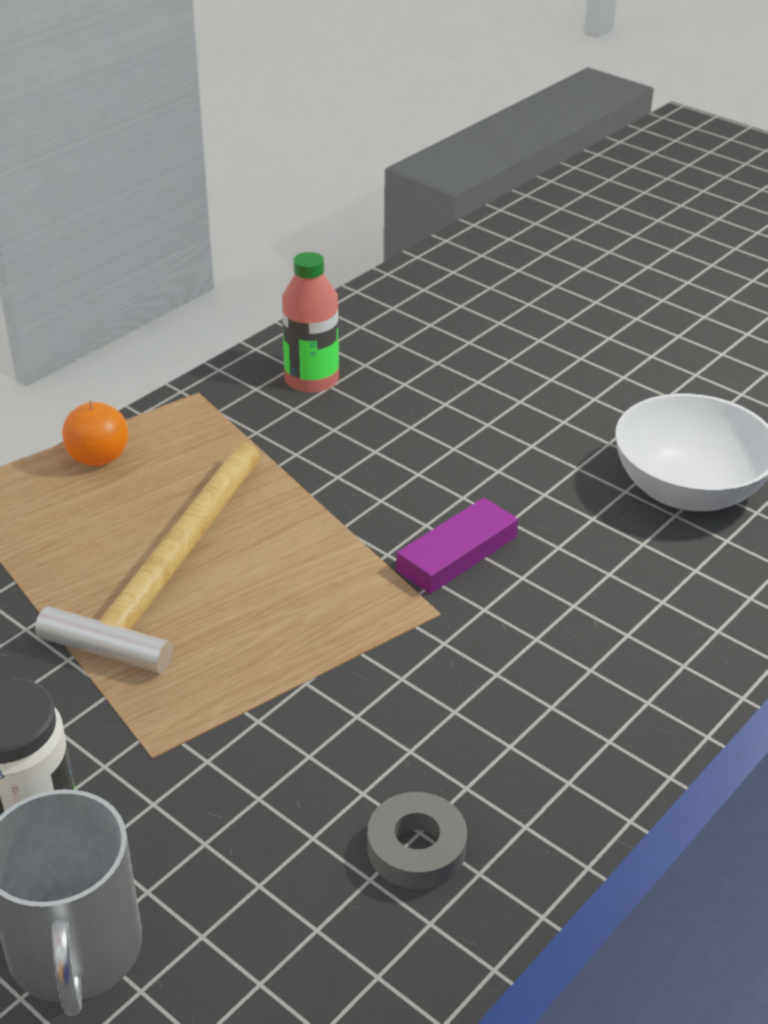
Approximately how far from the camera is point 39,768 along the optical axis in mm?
925

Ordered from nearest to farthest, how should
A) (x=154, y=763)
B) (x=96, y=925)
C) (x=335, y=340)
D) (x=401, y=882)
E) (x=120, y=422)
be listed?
(x=96, y=925) < (x=401, y=882) < (x=154, y=763) < (x=120, y=422) < (x=335, y=340)

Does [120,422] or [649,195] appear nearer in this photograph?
[120,422]

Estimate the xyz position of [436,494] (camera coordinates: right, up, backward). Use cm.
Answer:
(4.9, 1.6, -130.9)

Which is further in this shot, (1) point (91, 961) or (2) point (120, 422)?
(2) point (120, 422)

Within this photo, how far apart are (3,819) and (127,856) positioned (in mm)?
83

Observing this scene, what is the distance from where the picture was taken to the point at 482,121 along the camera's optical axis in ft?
8.836

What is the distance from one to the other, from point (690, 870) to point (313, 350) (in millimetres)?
772

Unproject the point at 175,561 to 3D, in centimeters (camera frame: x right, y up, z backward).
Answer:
(-17.8, -4.2, -120.3)

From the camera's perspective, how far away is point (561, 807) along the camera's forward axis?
1.025m

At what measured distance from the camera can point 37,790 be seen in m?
0.934

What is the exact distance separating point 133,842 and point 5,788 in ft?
0.378

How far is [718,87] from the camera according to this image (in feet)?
12.878

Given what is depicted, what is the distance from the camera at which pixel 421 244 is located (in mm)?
1683

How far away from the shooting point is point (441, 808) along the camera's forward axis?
0.999 metres

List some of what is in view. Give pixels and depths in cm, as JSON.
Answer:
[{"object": "mug", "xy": [59, 866], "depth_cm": 94.4}]

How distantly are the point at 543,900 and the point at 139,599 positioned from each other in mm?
414

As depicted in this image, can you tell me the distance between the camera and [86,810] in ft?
2.981
